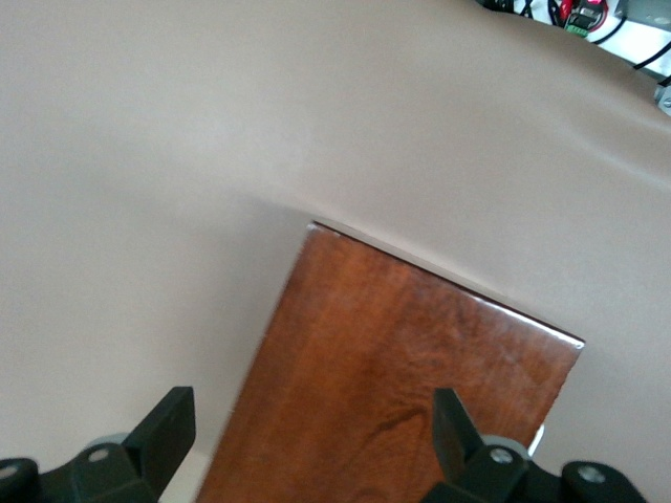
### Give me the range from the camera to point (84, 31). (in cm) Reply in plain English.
Looks like 58.0 cm.

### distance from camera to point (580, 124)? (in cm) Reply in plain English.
Depth: 52.9 cm.

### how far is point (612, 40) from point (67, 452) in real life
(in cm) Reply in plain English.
About 97.9 cm, straight-line.

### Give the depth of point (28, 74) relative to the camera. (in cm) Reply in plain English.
Around 59.3 cm.

